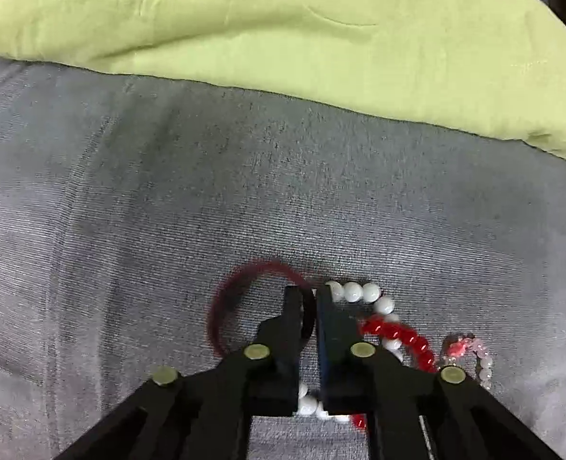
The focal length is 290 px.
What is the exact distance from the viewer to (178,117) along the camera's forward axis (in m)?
0.16

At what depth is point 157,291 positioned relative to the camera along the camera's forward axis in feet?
0.43

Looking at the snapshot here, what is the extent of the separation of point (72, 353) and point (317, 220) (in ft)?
0.49

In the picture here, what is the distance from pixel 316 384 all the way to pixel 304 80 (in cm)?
17.2

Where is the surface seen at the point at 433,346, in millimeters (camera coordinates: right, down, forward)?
(80, 64, 134)

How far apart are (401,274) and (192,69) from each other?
7.01 inches

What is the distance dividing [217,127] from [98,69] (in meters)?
0.11

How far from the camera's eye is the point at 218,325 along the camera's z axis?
0.13 m

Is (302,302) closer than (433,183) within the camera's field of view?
Yes

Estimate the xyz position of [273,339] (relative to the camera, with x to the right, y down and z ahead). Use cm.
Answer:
(-0.3, 3.6, 9.1)

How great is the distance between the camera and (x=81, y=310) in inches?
4.81

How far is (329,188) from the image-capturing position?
15.6 centimetres

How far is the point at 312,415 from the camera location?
0.12 m

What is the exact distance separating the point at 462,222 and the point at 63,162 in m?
0.26

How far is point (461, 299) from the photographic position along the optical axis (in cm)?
14.4

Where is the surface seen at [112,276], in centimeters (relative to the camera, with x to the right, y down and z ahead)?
(-8.7, 2.4, 13.0)

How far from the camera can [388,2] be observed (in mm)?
142

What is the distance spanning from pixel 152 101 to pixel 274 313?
0.484 ft

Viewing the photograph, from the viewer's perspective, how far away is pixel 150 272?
133 millimetres

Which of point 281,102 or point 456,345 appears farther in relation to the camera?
point 281,102
